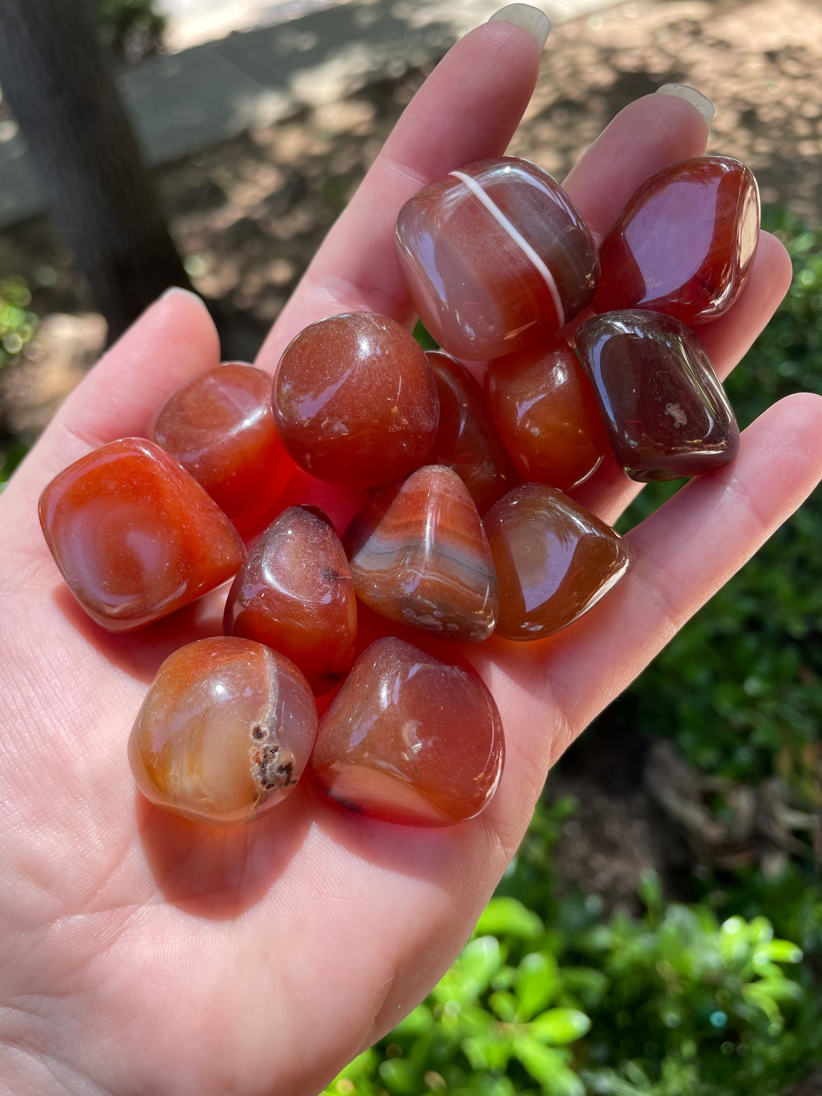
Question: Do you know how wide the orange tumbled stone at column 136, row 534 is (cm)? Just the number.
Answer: 2.4

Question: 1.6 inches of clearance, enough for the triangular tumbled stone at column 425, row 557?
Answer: Yep

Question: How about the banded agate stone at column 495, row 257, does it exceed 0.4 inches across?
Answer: Yep

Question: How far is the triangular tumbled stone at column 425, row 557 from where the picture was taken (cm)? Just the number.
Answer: 18.8

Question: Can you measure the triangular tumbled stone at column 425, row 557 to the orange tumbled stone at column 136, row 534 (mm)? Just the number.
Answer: 40

